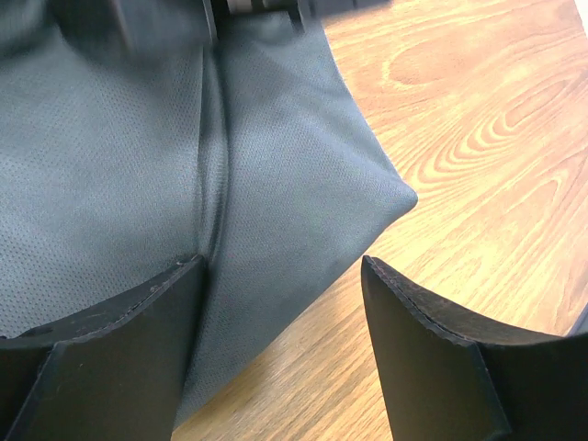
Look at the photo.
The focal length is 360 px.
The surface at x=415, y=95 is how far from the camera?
245 millimetres
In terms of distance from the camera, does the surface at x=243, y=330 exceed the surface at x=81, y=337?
Yes
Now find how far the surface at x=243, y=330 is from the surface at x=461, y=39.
281 millimetres
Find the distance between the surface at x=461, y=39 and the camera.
285 millimetres
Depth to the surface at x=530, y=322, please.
284 millimetres
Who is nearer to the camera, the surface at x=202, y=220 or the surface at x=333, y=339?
The surface at x=202, y=220
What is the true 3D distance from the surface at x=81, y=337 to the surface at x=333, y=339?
135 millimetres
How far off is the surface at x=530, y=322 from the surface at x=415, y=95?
201 millimetres
